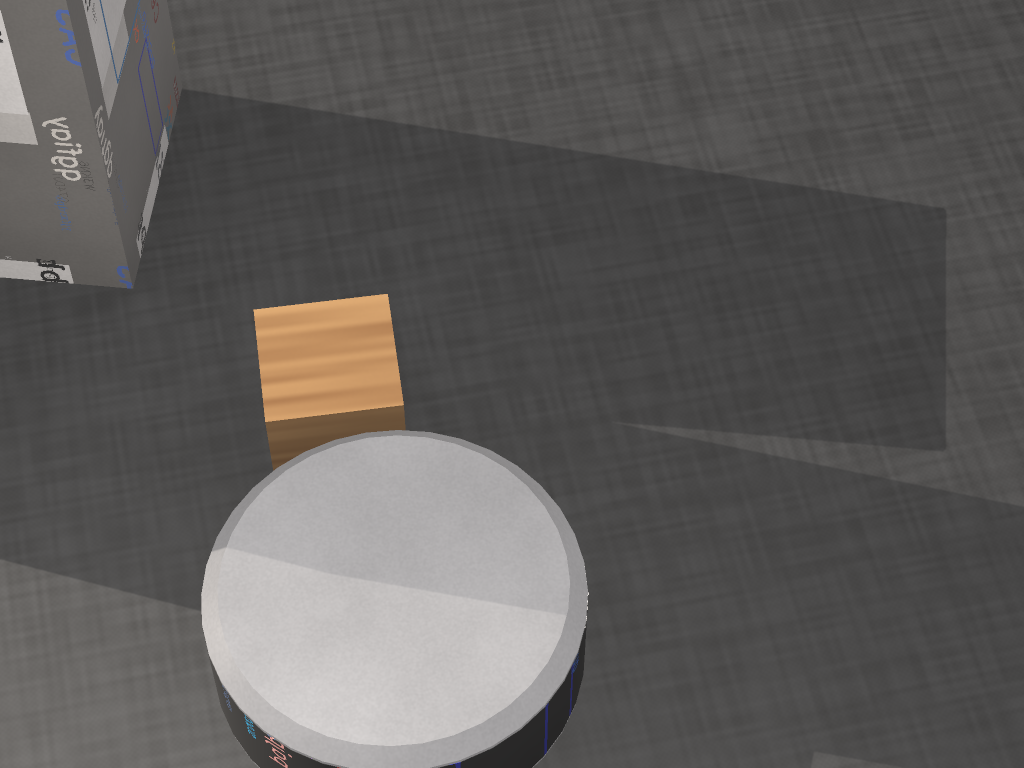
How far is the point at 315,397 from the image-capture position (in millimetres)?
534

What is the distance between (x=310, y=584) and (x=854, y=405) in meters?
0.151

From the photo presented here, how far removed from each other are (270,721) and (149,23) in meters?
0.192

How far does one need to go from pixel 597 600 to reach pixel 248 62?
7.53 inches

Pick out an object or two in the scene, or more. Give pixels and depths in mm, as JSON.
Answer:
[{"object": "can", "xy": [396, 609], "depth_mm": 500}]

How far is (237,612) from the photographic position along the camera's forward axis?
500 millimetres

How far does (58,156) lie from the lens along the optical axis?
0.548 metres

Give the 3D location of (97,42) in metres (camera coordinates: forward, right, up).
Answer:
(0.532, -0.096, 0.079)

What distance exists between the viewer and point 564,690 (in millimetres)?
500

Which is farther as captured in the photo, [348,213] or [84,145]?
[348,213]

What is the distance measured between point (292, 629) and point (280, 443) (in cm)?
5.7

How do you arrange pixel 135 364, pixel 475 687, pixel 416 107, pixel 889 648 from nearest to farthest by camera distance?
pixel 475 687, pixel 889 648, pixel 135 364, pixel 416 107

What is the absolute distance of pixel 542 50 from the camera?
0.636 m

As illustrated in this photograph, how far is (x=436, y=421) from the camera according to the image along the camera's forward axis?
569 mm

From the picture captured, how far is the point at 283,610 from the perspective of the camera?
50.0 centimetres

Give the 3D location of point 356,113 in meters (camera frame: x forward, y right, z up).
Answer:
(0.624, -0.042, 0.073)

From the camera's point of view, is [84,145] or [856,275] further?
[856,275]

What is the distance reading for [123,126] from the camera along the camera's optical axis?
0.564m
